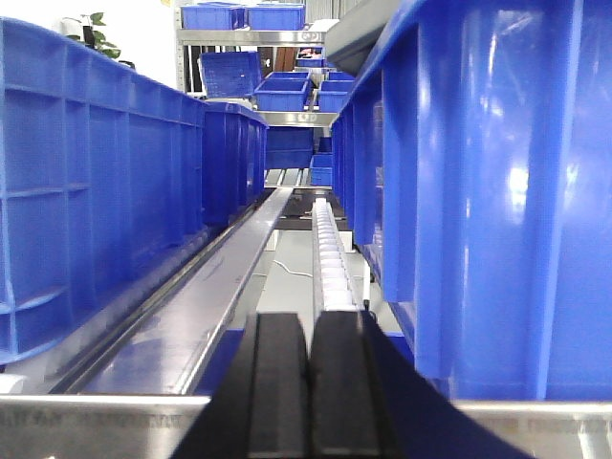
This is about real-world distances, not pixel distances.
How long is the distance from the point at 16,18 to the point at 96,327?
0.18 m

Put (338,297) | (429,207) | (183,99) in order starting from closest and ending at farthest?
(429,207) → (338,297) → (183,99)

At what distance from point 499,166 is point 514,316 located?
0.06 meters

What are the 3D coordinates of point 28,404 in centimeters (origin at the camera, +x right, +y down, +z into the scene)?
(-12.0, 8.3, 20.8)

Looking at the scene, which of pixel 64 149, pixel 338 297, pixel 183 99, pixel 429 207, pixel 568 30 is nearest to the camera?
pixel 568 30

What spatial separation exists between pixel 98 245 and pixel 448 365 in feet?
0.76

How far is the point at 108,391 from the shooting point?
231 mm

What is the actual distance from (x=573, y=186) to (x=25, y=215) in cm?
24.7

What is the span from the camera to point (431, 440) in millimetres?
66

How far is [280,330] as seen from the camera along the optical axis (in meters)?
0.10

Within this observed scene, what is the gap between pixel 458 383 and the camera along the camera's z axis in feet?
0.66

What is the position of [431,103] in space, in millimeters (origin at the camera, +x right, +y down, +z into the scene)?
(55, -47, 201)

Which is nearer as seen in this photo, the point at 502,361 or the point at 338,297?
the point at 502,361

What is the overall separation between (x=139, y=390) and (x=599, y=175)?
218mm

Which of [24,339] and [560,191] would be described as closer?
[560,191]

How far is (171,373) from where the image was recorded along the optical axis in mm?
238

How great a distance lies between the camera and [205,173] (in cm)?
63.9

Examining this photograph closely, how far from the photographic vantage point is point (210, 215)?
0.64 meters

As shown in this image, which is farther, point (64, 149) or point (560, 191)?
point (64, 149)

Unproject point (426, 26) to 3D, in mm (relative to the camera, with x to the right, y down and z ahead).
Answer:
(50, -77, 193)

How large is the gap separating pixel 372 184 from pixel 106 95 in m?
0.22

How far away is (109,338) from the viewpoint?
11.81 inches

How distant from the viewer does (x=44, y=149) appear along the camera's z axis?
0.25 meters
